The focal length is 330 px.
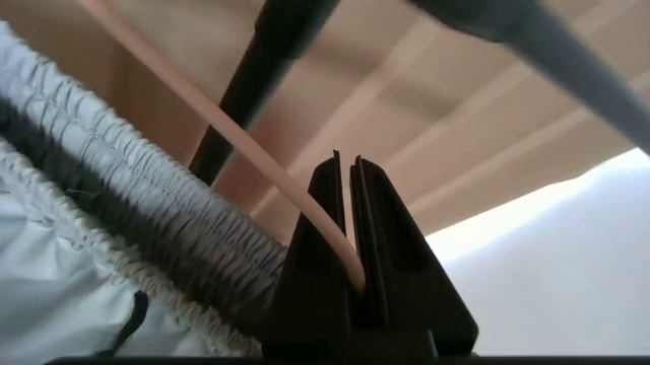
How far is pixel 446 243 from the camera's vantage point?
883 mm
